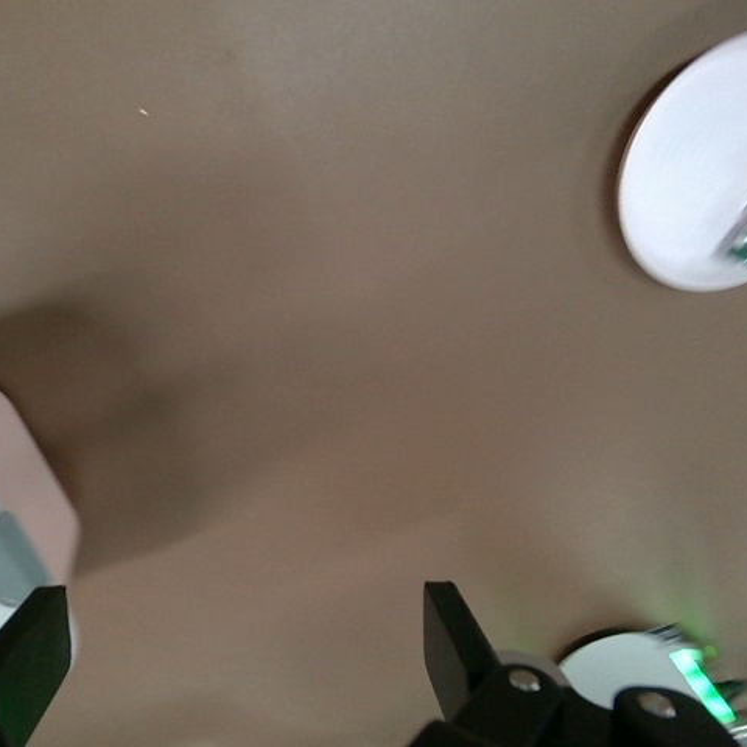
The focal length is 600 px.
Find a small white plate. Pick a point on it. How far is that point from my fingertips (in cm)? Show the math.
Where the fingertips would meet: pixel (247, 595), depth ≈ 16.4 cm
Small white plate: pixel (704, 151), depth ≈ 46.0 cm
Forward = object depth − fingertip depth = 46.0 − 16.4 = 29.6 cm
Right of the fingertips ≈ 33.3 cm
Down from the fingertips ≈ -23.3 cm
Distance = √(forward² + right² + down²) = √(29.6² + 33.3² + (-23.3)²) = 50.3 cm
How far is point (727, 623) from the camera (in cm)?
67.6
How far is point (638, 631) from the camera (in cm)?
66.9
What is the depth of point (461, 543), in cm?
59.8
